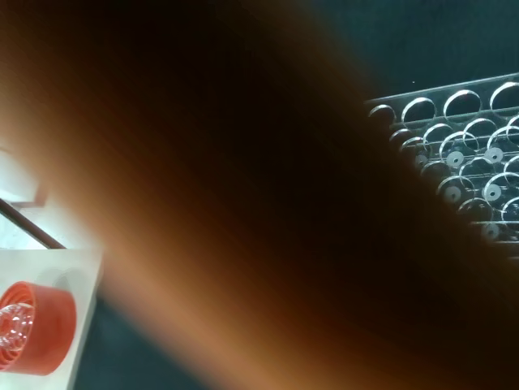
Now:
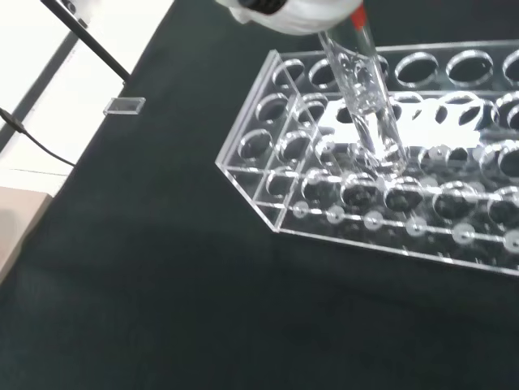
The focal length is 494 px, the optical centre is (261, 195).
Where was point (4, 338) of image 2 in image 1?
[103, 372]
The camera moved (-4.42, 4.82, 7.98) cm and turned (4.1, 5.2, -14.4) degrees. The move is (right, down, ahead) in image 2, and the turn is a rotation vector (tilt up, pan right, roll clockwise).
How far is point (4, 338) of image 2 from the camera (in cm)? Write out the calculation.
Same point in image 1: (103, 372)
Lens distortion: small
Corrected for the turn = (103, 372) rotated by (-4.1, -5.2, 14.4) degrees = (0, 366)
Disparity in y = 366 - 338 = 28 px
Pixels from centre = 366 - 195 = 171 px
Depth = (focal length × move down - pixels from centre × move ahead) / disparity = (494 × 4.82 - 171 × 7.98) / 28 = (2381.08 - 1364.58) / 28 = 1016.5 / 28 = 36.3 cm
